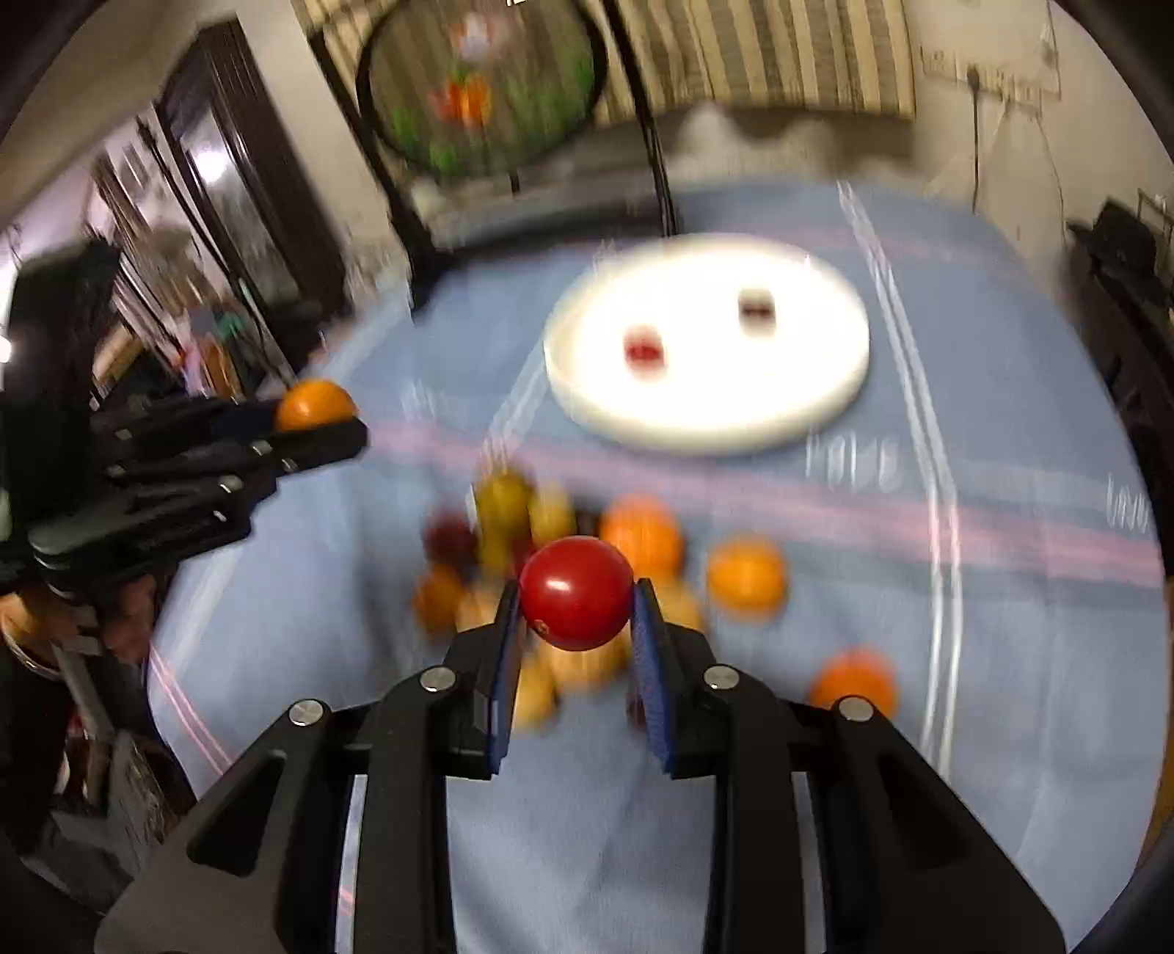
how wide would u say the red tomato near (577, 591) is
Answer in a sentence.

That'd be about 30 millimeters.

Which object, the orange near (855, 683) or the red tomato near (577, 591), has more distance to the camera? Answer in a sentence.

It would be the orange.

